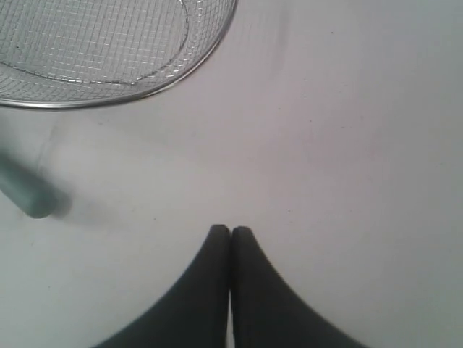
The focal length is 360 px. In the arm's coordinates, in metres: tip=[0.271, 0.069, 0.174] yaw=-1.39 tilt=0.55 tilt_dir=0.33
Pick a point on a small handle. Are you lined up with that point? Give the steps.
Small handle: pixel (27, 191)
Going straight down, the gripper lands at: (244, 235)
Error right in the picture ≈ -0.174 m
Error up in the picture ≈ 0.033 m
Picture right, in the arm's axes = (cos(yaw), sin(yaw)) = (cos(-1.39), sin(-1.39)) = (0.180, -0.984)
Picture up, in the arm's axes = (-sin(yaw), cos(yaw)) = (0.984, 0.180)
Move = error right · picture right + error up · picture up = -0.174 · (0.180, -0.984) + 0.033 · (0.984, 0.180) = (0.001, 0.177) m
Target = tip + move = (0.271, 0.069) + (0.001, 0.177) = (0.272, 0.246) m
Length of the move = √(0.001² + 0.177²) = 0.177 m
Lined up (within 0.02 m)? 0.177 ≥ 0.02, so no
